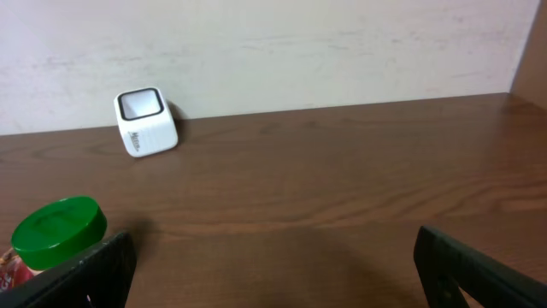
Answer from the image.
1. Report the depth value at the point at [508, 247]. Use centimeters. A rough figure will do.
27cm
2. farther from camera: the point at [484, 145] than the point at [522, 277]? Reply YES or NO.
YES
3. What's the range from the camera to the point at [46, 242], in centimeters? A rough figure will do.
21cm
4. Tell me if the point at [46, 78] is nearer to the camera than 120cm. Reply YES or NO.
YES
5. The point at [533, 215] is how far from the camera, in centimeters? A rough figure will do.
30cm
